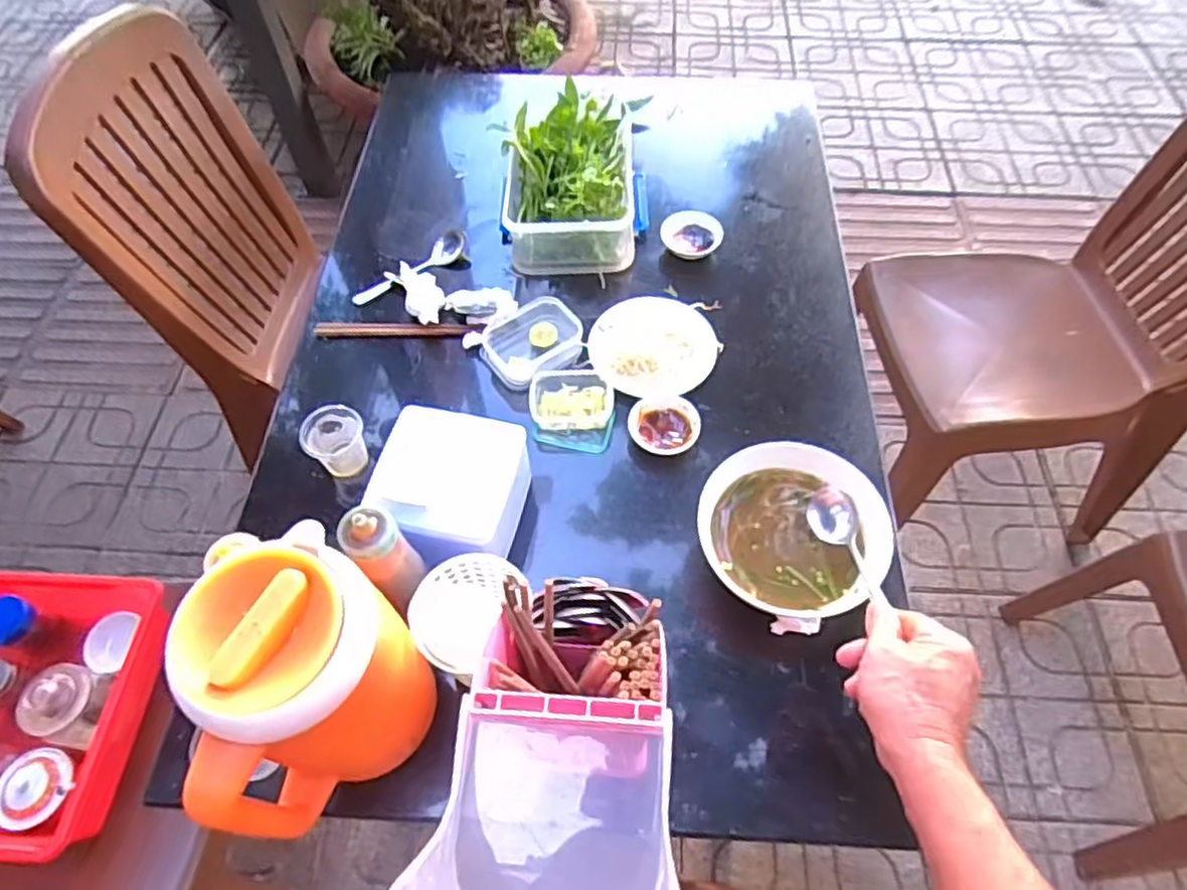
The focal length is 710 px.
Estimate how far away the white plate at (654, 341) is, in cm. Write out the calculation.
Edge pixels: (586, 347), (723, 347)
True size: about 16.1 cm
Size in the image = 723 - 586 = 137 px
Depth = focal length * true size / size in the image = 710 * 16.1 / 137 = 83.4 cm
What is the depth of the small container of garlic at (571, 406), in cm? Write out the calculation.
Edge pixels: (529, 409), (614, 409)
True size: about 9.8 cm
Size in the image = 614 - 529 = 85 px
Depth = focal length * true size / size in the image = 710 * 9.8 / 85 = 81.9 cm
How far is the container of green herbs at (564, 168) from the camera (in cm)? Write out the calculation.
Edge pixels: (569, 77), (569, 275)
True size: about 26.5 cm
Size in the image = 275 - 77 = 198 px
Depth = focal length * true size / size in the image = 710 * 26.5 / 198 = 95.0 cm
